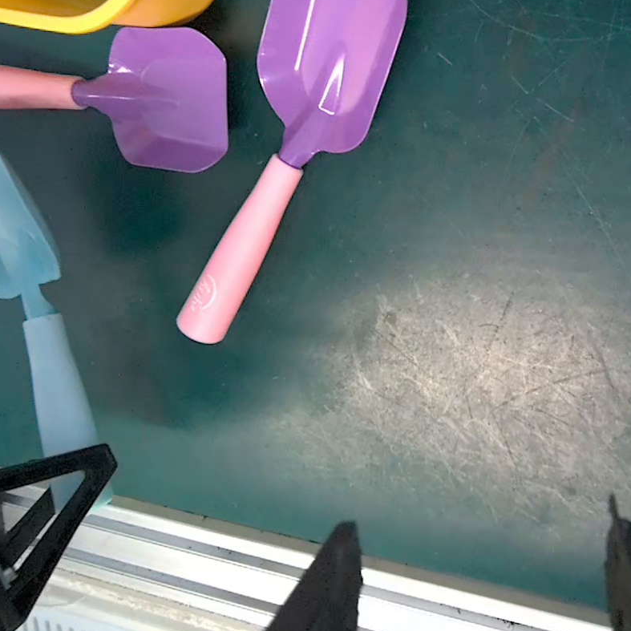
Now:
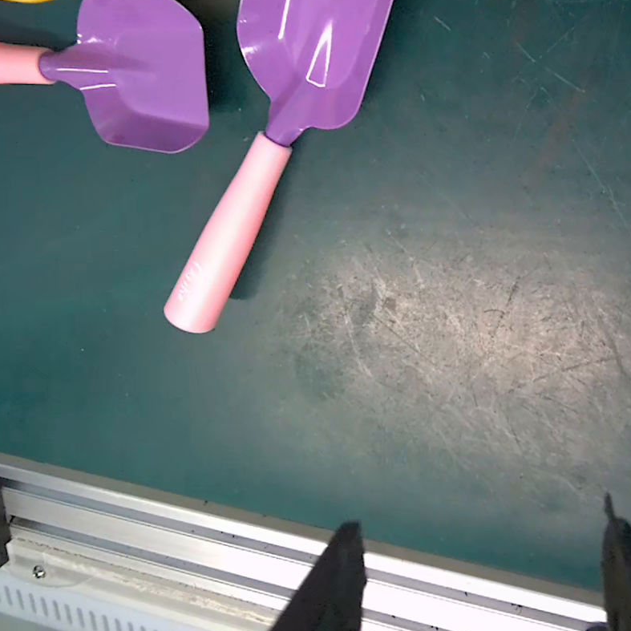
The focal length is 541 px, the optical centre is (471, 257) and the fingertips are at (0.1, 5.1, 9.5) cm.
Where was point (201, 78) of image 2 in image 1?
[222, 105]
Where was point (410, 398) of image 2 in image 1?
[408, 411]
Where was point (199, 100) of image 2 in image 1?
[219, 125]
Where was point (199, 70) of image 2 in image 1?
[220, 98]
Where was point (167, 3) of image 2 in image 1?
[195, 37]
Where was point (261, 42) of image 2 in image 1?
[278, 73]
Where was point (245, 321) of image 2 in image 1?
[252, 334]
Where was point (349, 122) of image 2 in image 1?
[357, 146]
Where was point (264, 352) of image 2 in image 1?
[270, 365]
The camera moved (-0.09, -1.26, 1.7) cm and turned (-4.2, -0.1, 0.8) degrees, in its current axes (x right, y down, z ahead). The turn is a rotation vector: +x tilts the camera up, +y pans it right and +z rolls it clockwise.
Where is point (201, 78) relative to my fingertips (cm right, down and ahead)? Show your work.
Match in image 1: (222, 105)
Lens distortion: small, but non-square pixels can throw off triangulation
Depth ≈ 25.3 cm
Right of the camera ≈ -12.7 cm
Down from the camera ≈ -7.8 cm
Offset = (right, down, depth) - fingertips = (-12.7, -7.8, 25.3) - (0.1, 5.1, 9.5) = (-12.8, -12.9, 15.8) cm
If I closed now, would that point be between the fingertips? no
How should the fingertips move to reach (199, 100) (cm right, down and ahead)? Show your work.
Match in image 1: (219, 125)
Lens distortion: small, but non-square pixels can throw off triangulation
Depth ≈ 25.6 cm
Right of the camera ≈ -12.9 cm
Down from the camera ≈ -6.9 cm
Offset = (right, down, depth) - fingertips = (-12.9, -6.9, 25.6) - (0.1, 5.1, 9.5) = (-13.0, -12.0, 16.1) cm
If I closed now, would that point be between the fingertips? no
